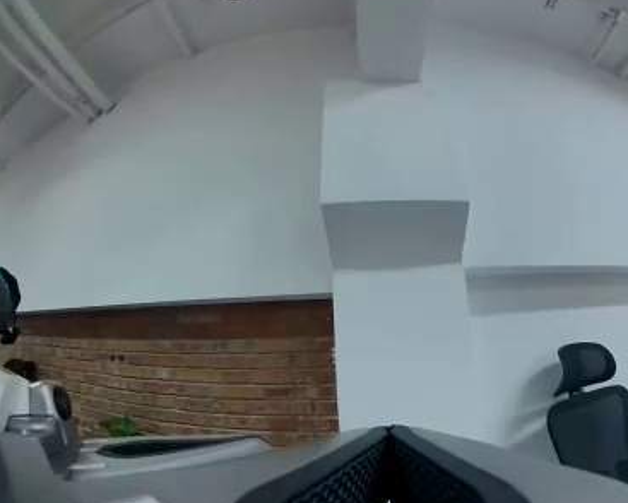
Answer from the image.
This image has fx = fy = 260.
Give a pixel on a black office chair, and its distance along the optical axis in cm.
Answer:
<594, 416>, 42 cm
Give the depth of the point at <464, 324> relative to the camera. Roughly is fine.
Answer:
~65 cm.
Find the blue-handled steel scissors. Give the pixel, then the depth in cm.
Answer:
Not in this picture.
